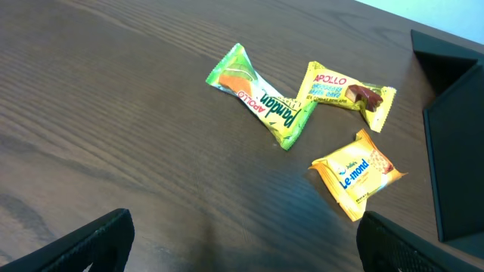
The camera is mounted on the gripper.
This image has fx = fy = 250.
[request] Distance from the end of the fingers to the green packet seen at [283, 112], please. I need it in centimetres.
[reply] 16
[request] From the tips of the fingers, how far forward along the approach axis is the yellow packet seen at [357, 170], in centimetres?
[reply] 11
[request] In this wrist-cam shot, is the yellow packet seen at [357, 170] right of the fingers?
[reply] Yes.
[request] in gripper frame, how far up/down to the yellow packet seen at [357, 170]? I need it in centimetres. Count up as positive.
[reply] -5
